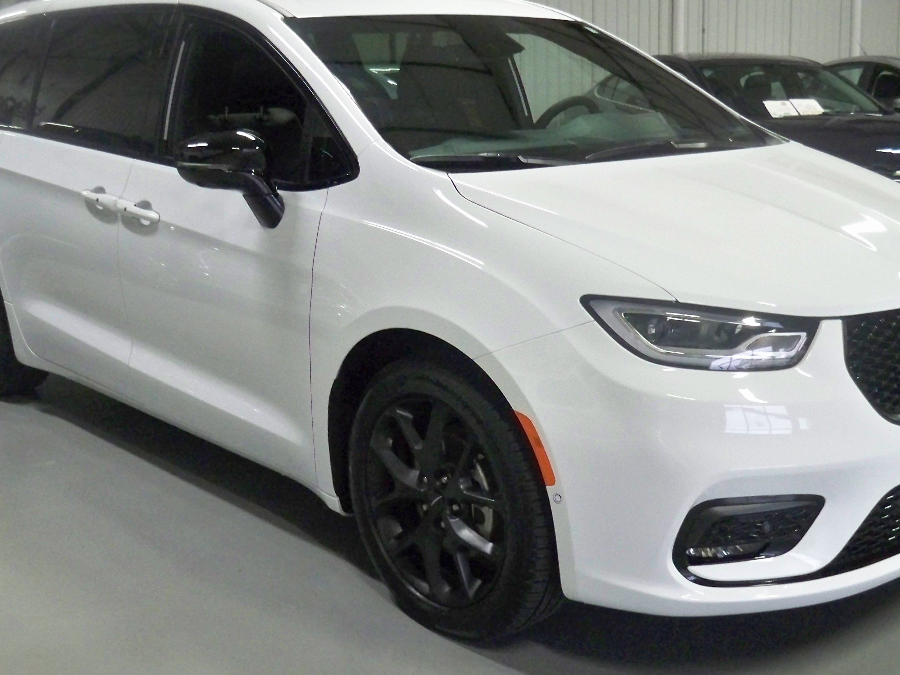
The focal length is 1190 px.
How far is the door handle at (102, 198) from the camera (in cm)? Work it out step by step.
Edge pixels: (82, 190), (118, 210)
Physical size ≈ 14.0 cm
Size in pixels = √((118 − 82)² + (210 − 190)²) = 41 px
Distance from the camera = focal length × physical size / size in pixels = 1190 × 14.0 / 41 = 406.3 cm
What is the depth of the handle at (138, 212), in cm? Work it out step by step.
Edge pixels: (118, 207), (160, 219)
Physical size ≈ 14.2 cm
Size in pixels = √((160 − 118)² + (219 − 207)²) = 44 px
Distance from the camera = focal length × physical size / size in pixels = 1190 × 14.2 / 44 = 384.0 cm
